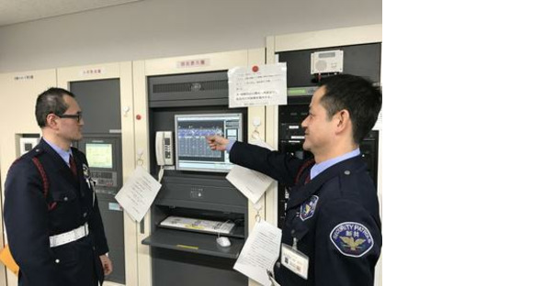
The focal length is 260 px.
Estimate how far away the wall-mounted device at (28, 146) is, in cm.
201.2
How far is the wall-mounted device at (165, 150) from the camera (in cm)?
173.6
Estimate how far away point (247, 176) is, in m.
1.553
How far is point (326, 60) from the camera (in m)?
1.376
